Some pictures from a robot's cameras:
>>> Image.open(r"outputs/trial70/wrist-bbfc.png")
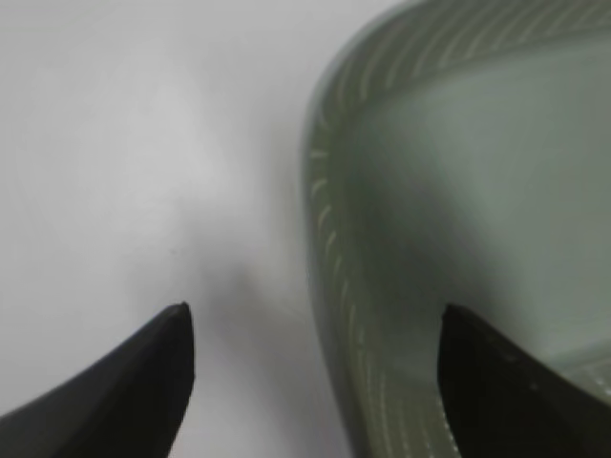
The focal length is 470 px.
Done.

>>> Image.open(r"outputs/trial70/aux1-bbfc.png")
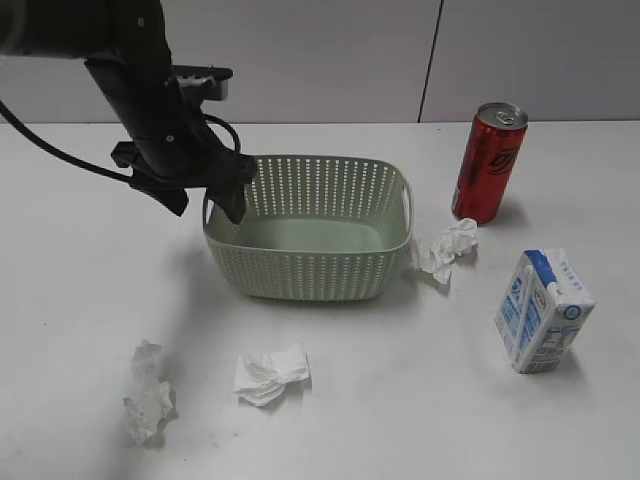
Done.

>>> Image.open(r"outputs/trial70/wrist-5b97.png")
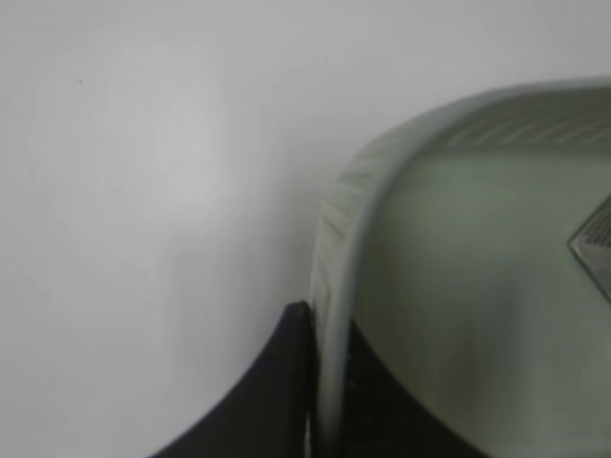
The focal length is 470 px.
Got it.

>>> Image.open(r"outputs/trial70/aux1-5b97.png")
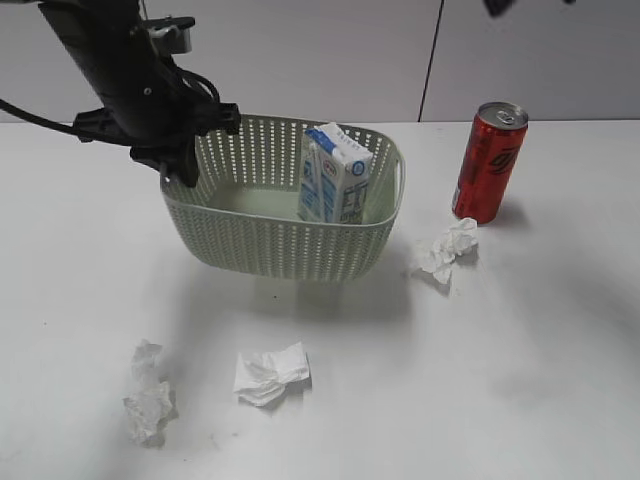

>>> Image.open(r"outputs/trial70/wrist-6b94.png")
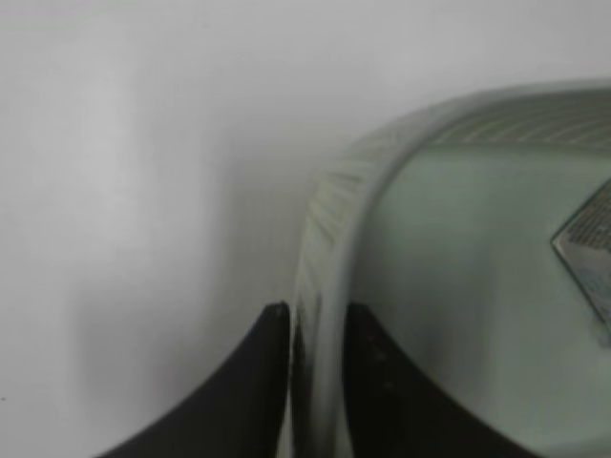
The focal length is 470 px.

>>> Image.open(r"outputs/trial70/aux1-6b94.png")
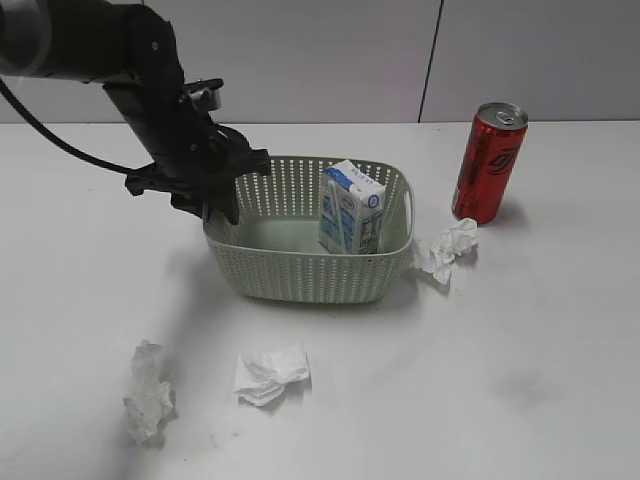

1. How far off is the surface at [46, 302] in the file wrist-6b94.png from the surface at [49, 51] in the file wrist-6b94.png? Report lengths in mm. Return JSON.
{"answer_mm": 80}
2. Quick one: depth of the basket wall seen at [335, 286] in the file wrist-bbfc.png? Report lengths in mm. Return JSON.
{"answer_mm": 193}
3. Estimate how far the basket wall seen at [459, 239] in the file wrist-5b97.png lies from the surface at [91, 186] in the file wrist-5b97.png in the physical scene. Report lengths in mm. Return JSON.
{"answer_mm": 168}
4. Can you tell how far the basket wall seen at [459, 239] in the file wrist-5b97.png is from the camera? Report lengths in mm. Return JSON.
{"answer_mm": 189}
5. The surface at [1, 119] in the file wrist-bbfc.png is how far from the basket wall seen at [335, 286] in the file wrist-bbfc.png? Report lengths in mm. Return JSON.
{"answer_mm": 138}
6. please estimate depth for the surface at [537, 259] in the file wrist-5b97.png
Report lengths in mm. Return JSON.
{"answer_mm": 195}
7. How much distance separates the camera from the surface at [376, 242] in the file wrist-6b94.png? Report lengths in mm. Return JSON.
{"answer_mm": 171}
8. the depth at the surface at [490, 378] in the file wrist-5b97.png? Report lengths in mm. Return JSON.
{"answer_mm": 194}
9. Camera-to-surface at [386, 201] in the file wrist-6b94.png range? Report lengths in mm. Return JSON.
{"answer_mm": 170}
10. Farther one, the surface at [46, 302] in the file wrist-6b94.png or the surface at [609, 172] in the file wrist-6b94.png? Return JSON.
{"answer": "surface at [609, 172] in the file wrist-6b94.png"}
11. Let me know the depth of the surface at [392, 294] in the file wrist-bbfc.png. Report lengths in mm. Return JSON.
{"answer_mm": 198}
